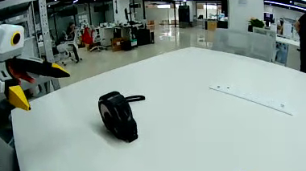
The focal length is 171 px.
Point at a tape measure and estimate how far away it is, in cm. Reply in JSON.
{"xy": [119, 115], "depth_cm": 32.6}
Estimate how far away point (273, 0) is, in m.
4.171
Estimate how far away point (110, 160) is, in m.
0.289
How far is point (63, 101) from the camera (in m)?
0.516
